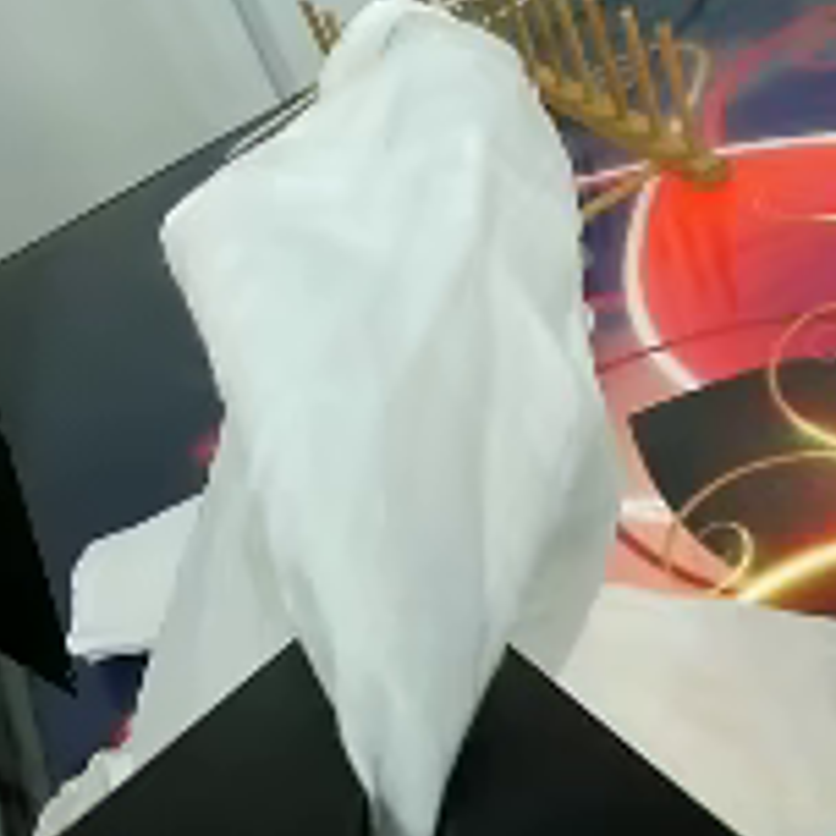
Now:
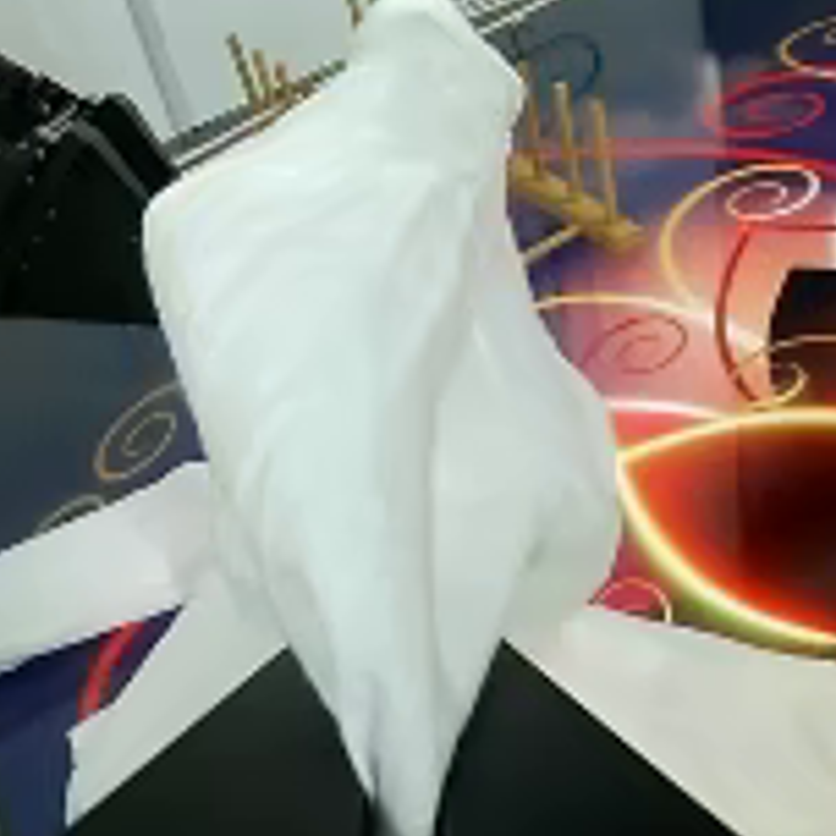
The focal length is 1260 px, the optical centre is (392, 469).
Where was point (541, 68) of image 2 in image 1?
[644, 3]
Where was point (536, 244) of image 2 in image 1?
[607, 192]
